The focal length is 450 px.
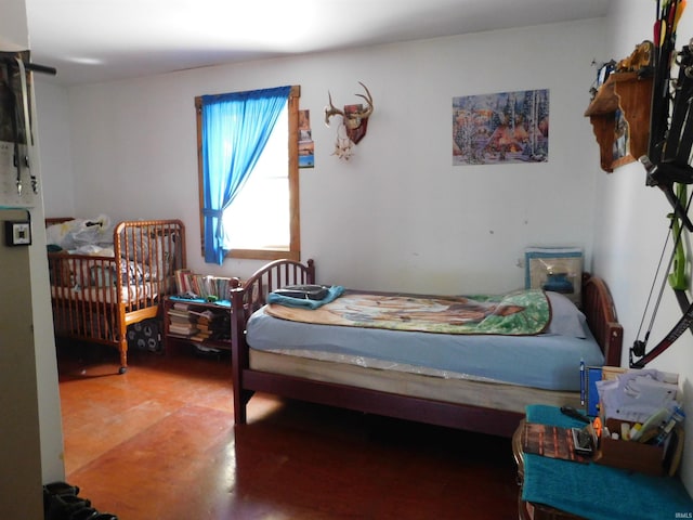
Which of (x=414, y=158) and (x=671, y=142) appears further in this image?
(x=414, y=158)

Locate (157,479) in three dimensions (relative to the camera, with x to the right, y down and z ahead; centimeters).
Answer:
(-90, 104, 214)

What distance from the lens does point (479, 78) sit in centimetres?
309

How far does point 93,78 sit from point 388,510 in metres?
4.45

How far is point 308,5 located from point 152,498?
8.93 ft

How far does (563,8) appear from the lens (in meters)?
2.68

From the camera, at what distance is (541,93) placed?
9.68 ft

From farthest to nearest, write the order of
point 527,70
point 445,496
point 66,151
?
point 66,151 → point 527,70 → point 445,496

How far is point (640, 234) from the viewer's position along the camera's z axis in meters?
1.68

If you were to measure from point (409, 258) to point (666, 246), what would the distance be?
2104 millimetres

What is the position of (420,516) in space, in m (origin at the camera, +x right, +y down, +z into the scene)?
(0.31, 1.07, 1.88)

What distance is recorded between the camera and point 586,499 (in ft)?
3.35

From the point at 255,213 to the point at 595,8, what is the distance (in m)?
2.84

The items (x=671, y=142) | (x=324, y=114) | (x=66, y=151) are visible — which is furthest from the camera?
(x=66, y=151)

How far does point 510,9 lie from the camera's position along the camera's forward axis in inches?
106

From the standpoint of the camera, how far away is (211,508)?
6.32ft

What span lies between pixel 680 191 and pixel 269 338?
6.61 feet

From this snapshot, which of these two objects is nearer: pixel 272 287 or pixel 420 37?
pixel 420 37

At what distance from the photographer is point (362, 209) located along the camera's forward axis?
3.49 m

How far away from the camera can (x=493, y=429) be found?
2.09 metres

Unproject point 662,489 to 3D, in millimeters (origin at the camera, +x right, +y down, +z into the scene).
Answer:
(748, 542, 1066)

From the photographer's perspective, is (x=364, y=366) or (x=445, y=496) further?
(x=364, y=366)

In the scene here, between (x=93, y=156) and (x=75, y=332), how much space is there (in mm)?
1819
